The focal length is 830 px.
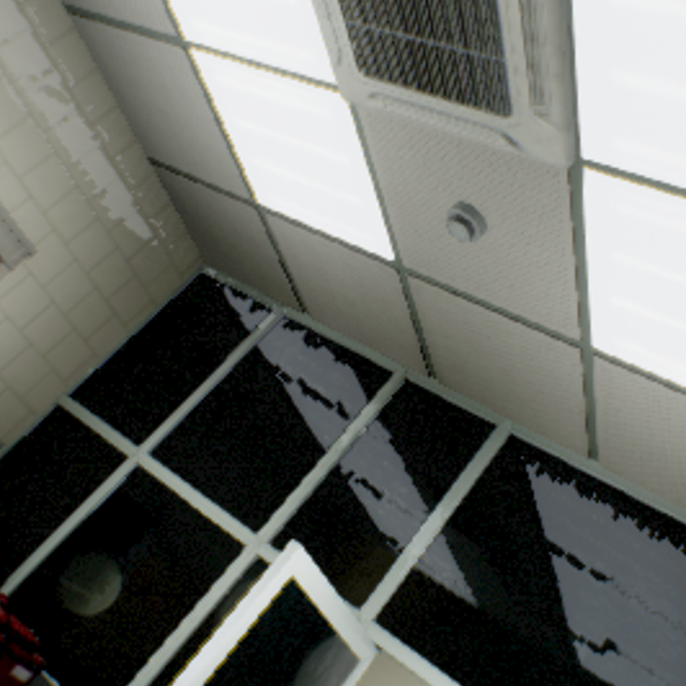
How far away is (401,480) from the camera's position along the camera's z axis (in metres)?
4.32

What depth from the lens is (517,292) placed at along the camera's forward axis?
3401mm

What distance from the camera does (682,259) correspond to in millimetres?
2601

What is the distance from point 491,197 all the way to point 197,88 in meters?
1.70

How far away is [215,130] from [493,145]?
6.13 feet

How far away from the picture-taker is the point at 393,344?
463 centimetres

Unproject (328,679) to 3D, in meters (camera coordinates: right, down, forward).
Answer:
(-0.04, 1.44, 3.66)

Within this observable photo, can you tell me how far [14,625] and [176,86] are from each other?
2565 mm

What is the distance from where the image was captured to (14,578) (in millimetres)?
4554

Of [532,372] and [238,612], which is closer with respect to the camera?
[238,612]

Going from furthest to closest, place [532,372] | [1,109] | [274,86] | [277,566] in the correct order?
[1,109] > [532,372] > [274,86] > [277,566]

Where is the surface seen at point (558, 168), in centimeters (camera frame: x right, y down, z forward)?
(73, -59, 269)

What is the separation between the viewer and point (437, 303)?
3.93 metres

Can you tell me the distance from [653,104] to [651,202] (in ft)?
1.23

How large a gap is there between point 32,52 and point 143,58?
0.63 meters

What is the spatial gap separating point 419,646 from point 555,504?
3.05 feet

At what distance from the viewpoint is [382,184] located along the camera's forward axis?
3483 millimetres

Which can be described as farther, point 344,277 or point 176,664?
point 344,277

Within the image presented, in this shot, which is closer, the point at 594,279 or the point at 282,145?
the point at 594,279

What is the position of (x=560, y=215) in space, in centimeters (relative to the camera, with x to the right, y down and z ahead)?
(78, -46, 285)

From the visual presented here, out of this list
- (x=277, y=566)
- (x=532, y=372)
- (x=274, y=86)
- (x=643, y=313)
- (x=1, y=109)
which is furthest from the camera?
(x=1, y=109)

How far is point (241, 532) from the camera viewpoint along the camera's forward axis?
4355 millimetres

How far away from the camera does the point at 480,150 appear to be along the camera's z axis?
2.89 metres
